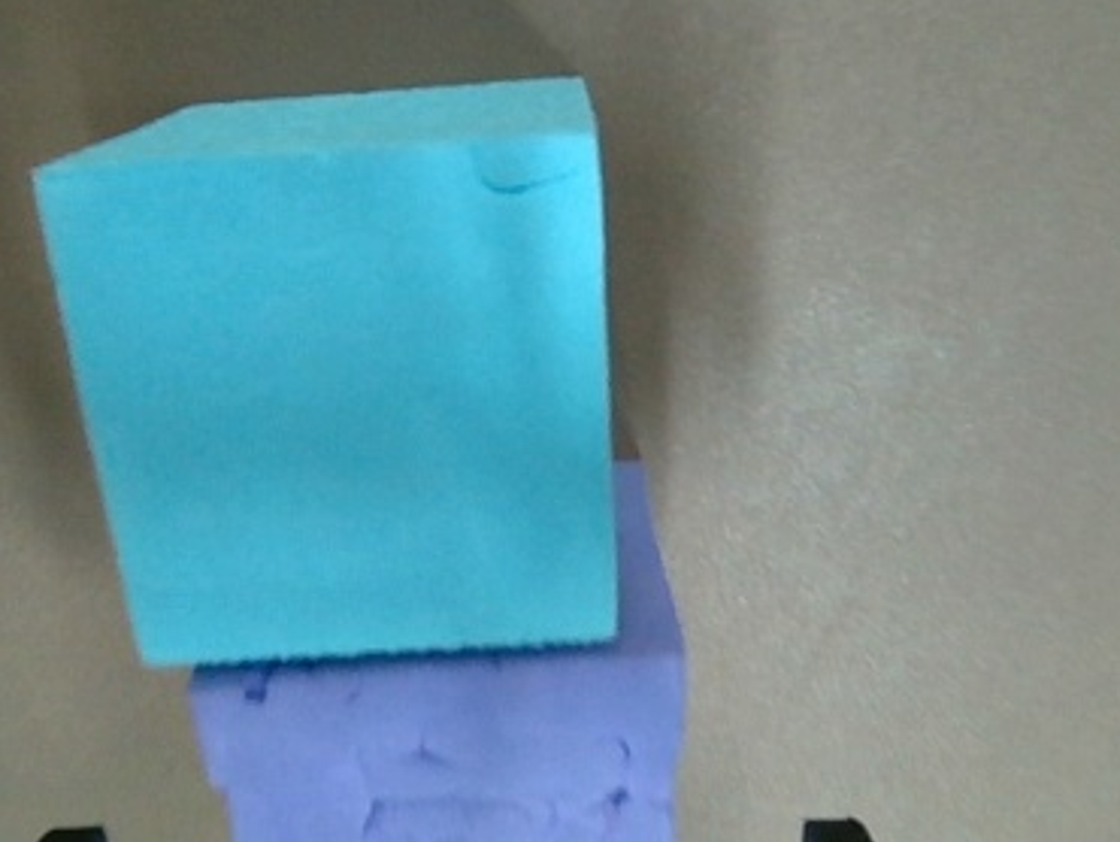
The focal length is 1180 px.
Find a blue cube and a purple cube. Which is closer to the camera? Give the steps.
Blue cube: at (334, 377), depth ≈ 13.0 cm
Purple cube: at (449, 828), depth ≈ 15.1 cm
Comparison: 13.0 < 15.1
Closer: blue cube
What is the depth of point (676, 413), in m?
0.19
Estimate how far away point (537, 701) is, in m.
0.15
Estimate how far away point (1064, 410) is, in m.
0.19
